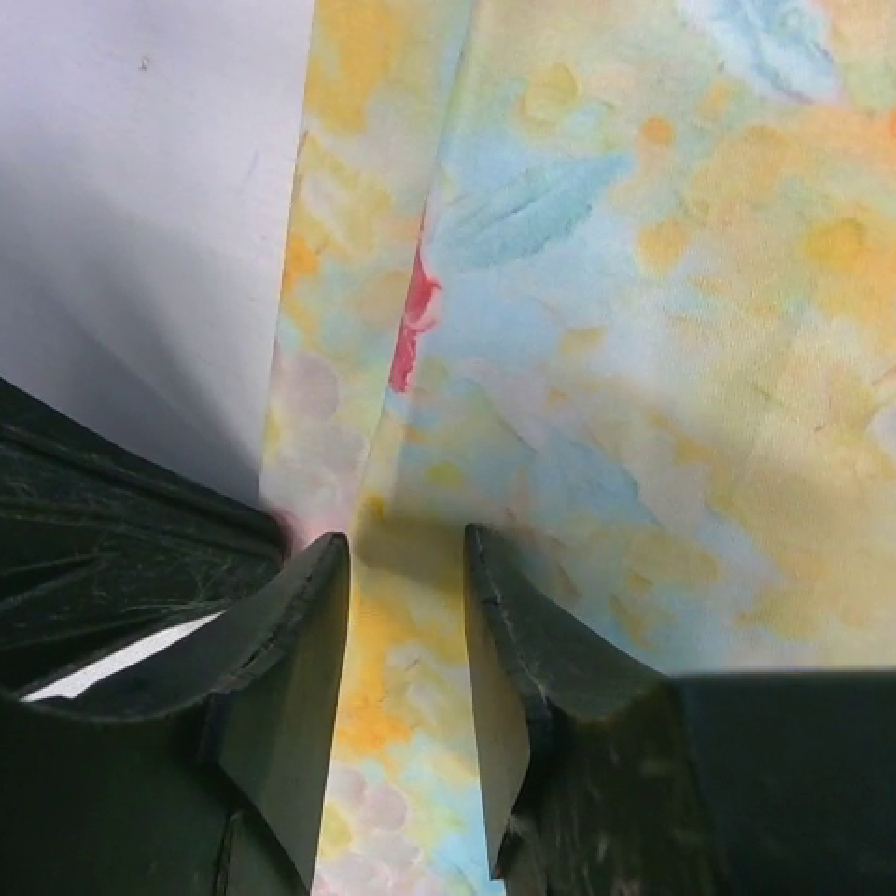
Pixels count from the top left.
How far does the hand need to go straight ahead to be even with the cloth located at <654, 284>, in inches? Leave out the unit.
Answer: 0.5
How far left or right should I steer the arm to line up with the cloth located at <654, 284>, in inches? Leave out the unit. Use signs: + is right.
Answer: 1.6
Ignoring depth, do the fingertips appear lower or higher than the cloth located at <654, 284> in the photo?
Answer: lower
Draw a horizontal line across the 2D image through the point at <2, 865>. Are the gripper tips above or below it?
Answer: above
